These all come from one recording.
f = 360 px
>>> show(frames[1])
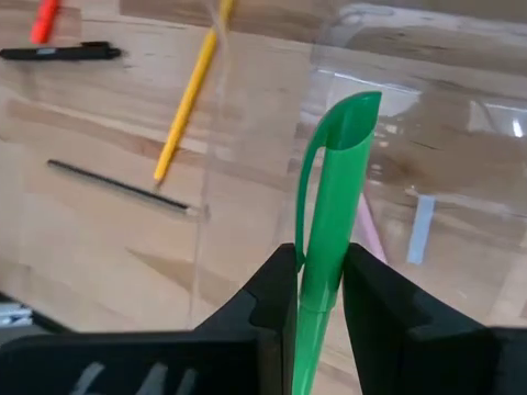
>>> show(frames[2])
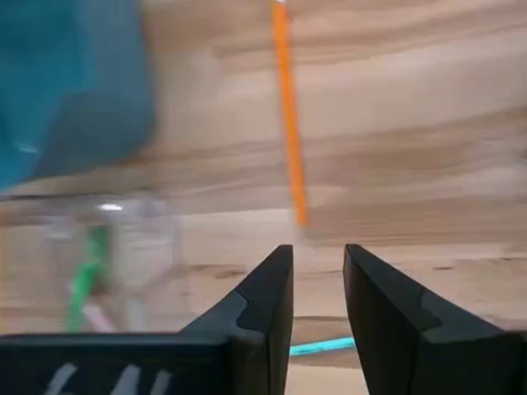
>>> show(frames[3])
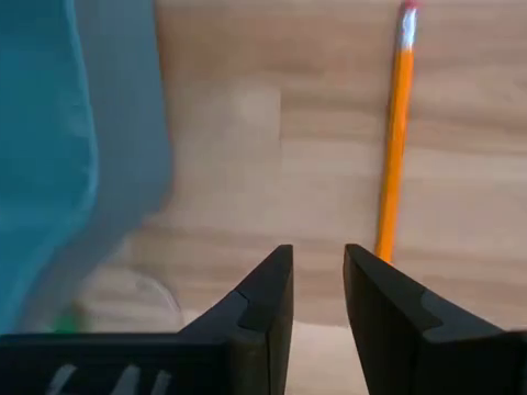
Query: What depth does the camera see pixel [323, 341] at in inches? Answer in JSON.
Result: {"answer_in": 8.1}
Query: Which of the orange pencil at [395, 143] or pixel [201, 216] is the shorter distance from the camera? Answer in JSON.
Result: {"answer": "orange pencil at [395, 143]"}
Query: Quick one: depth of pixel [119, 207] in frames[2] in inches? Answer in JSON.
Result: {"answer_in": 13.1}
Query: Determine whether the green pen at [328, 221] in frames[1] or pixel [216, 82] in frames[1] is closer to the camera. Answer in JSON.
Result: {"answer": "green pen at [328, 221] in frames[1]"}
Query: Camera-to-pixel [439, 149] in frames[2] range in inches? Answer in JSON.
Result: {"answer_in": 9.2}
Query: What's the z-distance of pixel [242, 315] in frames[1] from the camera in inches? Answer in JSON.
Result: {"answer_in": 2.5}
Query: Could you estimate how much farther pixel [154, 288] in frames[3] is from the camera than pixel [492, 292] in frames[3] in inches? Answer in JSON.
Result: {"answer_in": 1.8}
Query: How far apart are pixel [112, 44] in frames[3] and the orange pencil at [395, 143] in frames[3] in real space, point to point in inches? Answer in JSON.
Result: {"answer_in": 4.8}
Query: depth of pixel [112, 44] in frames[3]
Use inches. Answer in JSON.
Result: {"answer_in": 5.0}
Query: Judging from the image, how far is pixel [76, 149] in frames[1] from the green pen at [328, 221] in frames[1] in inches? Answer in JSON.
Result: {"answer_in": 11.9}
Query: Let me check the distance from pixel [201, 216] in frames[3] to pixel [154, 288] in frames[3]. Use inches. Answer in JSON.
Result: {"answer_in": 2.3}
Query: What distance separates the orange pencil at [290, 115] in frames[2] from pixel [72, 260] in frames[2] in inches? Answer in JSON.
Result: {"answer_in": 10.1}
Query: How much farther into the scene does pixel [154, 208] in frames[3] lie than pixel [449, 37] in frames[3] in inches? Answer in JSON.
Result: {"answer_in": 2.1}
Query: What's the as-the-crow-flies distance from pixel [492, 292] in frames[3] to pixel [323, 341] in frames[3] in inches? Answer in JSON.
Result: {"answer_in": 3.8}
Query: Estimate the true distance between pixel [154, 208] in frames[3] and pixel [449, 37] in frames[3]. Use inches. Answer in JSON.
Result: {"answer_in": 6.7}
